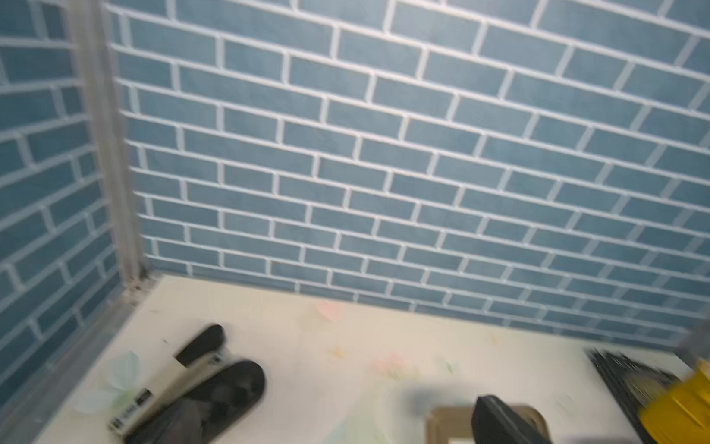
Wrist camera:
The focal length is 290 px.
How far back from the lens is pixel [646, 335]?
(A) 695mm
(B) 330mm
(A) 695mm
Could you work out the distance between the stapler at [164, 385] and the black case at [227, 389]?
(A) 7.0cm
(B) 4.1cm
(A) 7.0cm
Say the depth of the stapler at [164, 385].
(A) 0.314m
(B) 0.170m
(A) 0.314m
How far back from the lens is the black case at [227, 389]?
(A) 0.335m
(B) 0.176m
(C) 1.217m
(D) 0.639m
(A) 0.335m
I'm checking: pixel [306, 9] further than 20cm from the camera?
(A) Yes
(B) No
(A) Yes
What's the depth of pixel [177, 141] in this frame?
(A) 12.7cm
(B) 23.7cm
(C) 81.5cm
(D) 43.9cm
(D) 43.9cm
